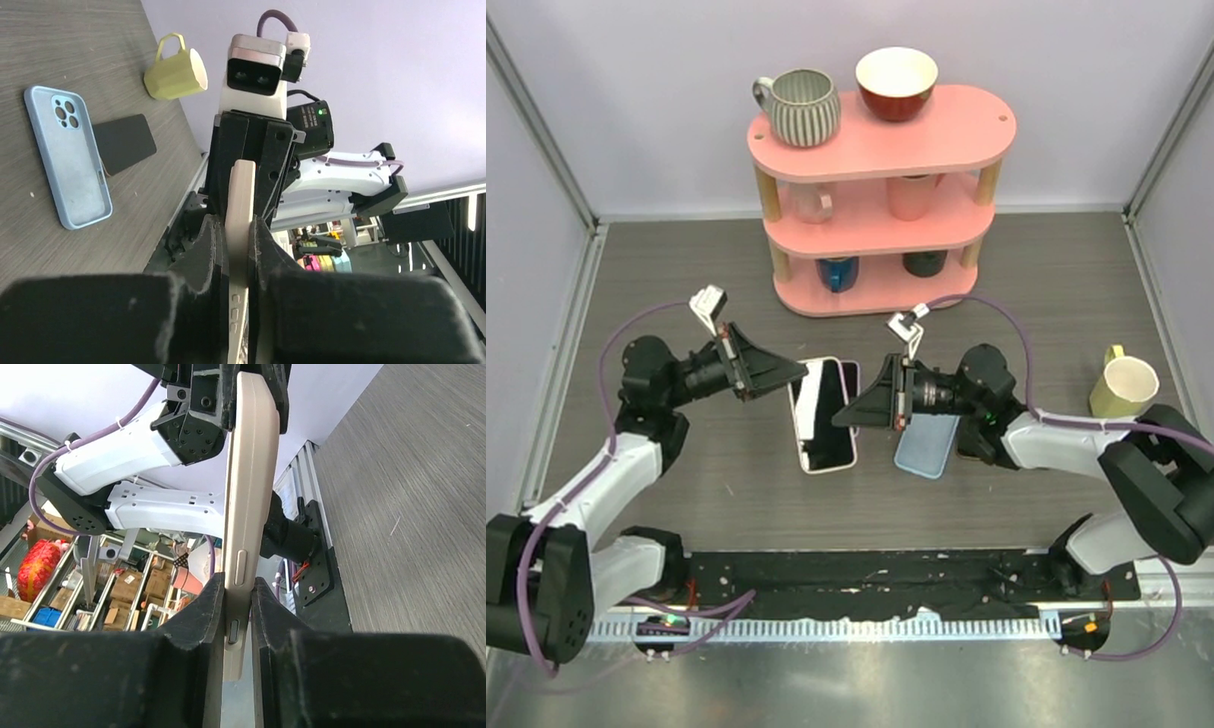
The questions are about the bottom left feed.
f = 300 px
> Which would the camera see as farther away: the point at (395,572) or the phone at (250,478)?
point at (395,572)
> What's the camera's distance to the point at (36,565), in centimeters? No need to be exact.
341
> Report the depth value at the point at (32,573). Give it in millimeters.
3355
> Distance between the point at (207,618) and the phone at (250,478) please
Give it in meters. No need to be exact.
0.04
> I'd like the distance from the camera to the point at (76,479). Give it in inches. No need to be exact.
15
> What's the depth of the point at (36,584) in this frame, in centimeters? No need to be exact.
337
